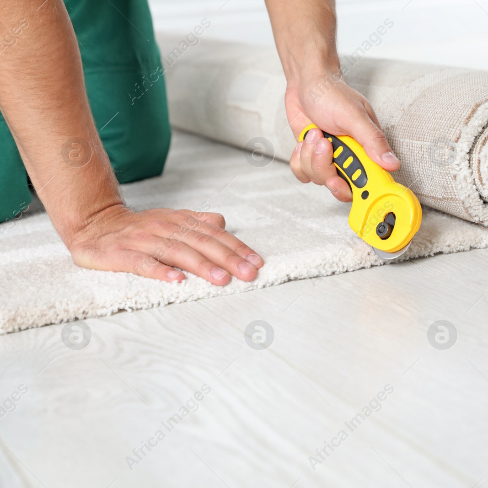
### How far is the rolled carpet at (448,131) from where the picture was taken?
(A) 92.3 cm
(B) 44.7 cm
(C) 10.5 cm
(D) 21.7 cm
(A)

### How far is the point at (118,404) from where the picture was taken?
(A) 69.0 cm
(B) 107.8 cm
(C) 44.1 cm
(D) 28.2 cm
(A)

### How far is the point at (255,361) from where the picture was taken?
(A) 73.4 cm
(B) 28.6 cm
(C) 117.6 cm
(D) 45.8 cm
(A)

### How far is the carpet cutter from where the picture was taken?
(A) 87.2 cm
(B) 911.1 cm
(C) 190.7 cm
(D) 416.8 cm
(A)

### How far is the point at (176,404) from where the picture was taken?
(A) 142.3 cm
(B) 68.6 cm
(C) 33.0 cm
(B)

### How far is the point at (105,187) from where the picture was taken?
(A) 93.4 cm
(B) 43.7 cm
(A)

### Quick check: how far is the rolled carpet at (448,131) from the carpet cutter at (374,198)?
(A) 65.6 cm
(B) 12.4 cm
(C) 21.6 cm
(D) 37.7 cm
(B)

